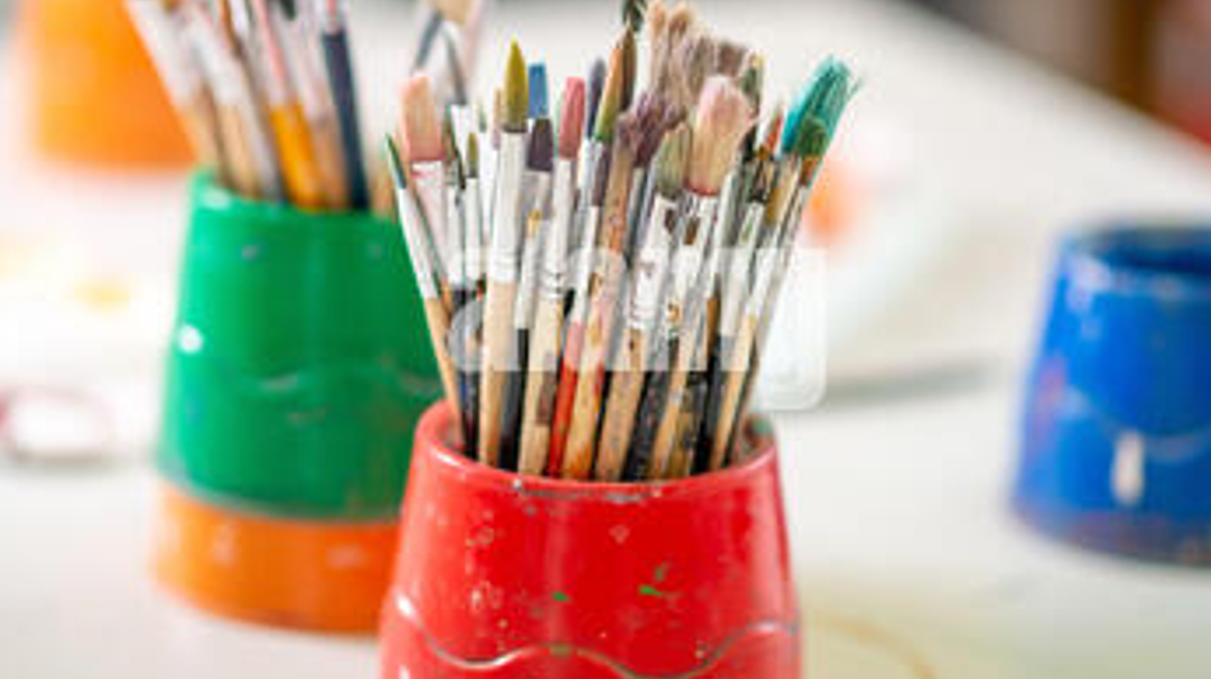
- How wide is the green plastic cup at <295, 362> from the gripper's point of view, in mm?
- 75 mm
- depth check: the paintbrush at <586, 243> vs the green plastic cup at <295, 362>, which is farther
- the green plastic cup
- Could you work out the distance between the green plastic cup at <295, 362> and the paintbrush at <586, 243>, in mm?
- 130 mm
